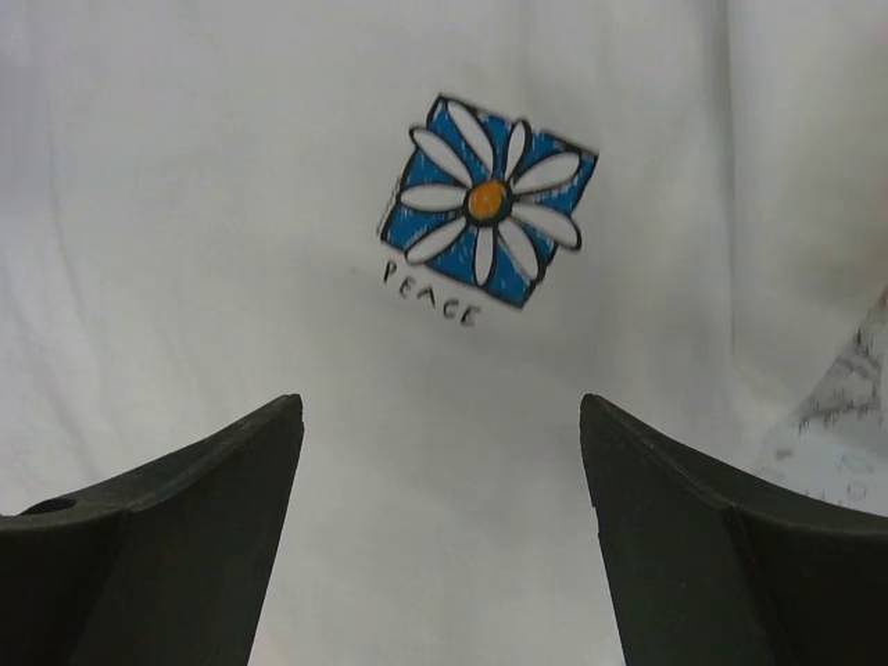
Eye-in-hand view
Question: In a straight line, how far is the white T-shirt seen at (441, 221) from the fingertips?
Answer: About 4.4 in straight-line.

